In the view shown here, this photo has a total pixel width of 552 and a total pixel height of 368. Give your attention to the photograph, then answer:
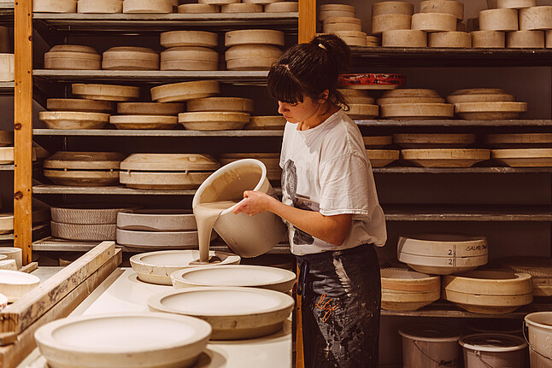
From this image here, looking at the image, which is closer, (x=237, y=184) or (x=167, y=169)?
(x=237, y=184)

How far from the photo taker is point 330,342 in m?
1.95

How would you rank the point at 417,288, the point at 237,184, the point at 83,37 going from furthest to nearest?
the point at 83,37
the point at 417,288
the point at 237,184

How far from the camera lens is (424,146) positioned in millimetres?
3105

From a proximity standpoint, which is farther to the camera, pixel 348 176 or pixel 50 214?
pixel 50 214

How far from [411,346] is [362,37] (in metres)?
1.64

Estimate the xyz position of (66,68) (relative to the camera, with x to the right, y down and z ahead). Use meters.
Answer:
(-1.07, -0.59, 3.10)

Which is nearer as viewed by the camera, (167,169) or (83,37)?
(167,169)

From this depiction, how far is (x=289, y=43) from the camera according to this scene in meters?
3.55

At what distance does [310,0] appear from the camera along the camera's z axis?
2.97m

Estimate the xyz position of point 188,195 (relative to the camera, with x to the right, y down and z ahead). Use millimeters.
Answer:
(-514, 70, 3580)

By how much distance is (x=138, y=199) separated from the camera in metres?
3.63

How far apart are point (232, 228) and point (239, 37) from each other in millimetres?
1378

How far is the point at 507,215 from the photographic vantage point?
3096 mm

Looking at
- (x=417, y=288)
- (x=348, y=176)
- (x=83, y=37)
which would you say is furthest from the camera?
(x=83, y=37)

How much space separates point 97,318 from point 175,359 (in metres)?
0.30

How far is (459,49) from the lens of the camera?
306 centimetres

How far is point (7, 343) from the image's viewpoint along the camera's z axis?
122 centimetres

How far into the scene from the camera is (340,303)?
1962mm

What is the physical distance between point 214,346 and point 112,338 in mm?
222

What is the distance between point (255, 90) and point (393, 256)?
1.29 meters

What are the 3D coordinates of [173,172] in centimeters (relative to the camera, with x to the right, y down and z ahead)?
(-52, -6, 306)

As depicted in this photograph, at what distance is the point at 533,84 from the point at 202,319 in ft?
9.60
